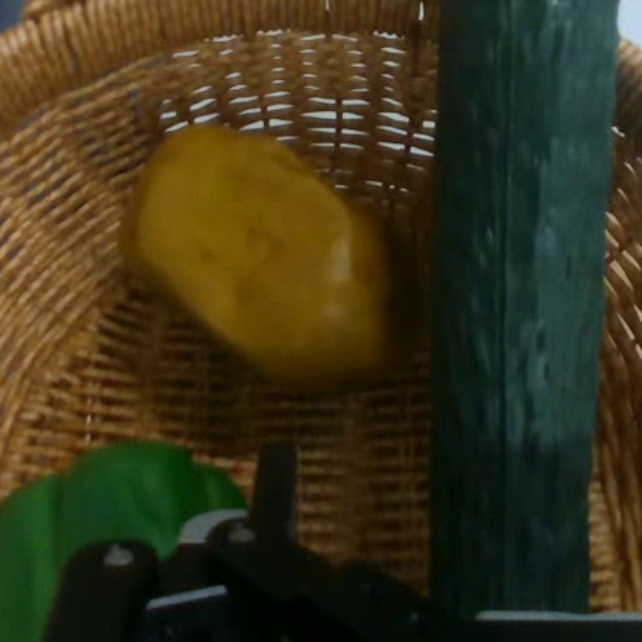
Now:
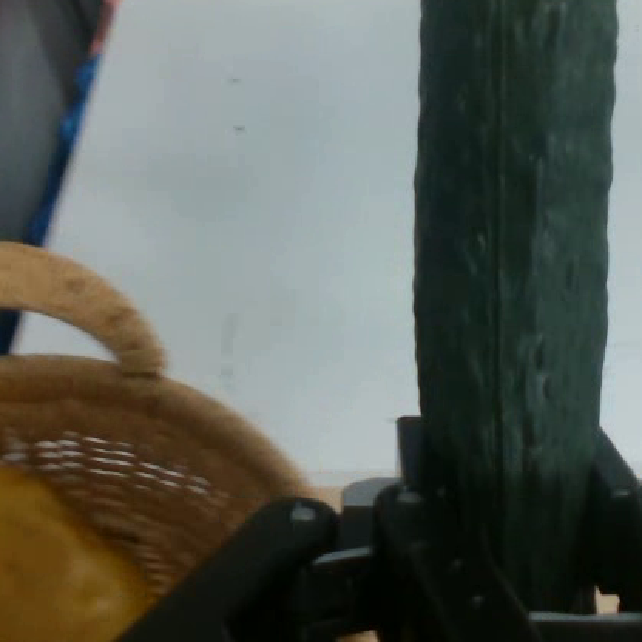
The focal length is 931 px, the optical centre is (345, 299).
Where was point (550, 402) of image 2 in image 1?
moved
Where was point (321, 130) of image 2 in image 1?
out of view
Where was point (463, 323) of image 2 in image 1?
moved
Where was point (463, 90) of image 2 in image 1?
moved
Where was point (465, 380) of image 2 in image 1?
moved
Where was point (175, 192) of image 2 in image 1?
out of view
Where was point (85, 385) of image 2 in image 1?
out of view
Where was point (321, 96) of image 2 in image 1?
out of view
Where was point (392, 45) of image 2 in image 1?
out of view
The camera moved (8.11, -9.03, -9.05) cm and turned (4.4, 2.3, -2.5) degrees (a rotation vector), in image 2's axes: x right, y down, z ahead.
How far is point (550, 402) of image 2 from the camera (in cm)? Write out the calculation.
In image 1: it moved, so can't triangulate
Depth by eye ≈ 14.1 cm
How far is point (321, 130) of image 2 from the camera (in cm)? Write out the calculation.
In image 1: out of view, so can't triangulate
Depth by eye ≈ 53.0 cm
